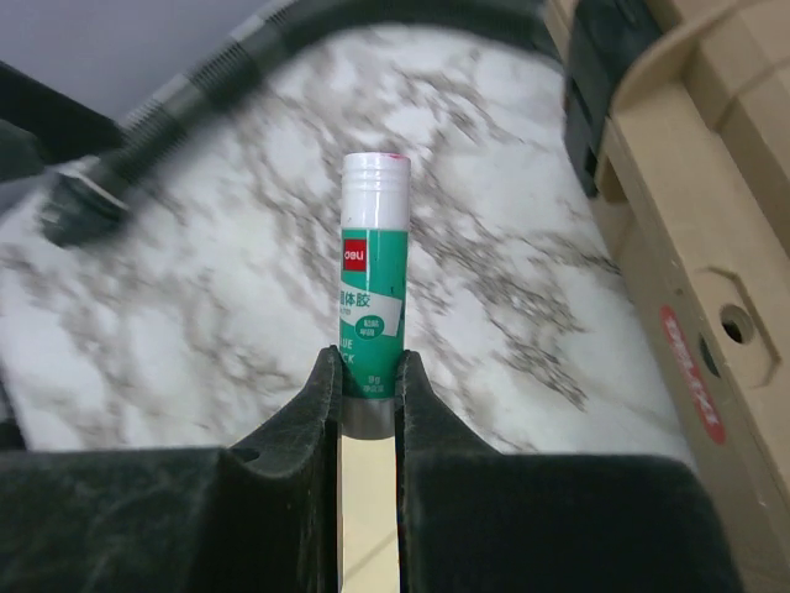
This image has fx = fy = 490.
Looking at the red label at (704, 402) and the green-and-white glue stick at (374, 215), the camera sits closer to the green-and-white glue stick.
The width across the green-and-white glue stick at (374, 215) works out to 2 centimeters.
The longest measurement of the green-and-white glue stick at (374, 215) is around 8 centimeters.
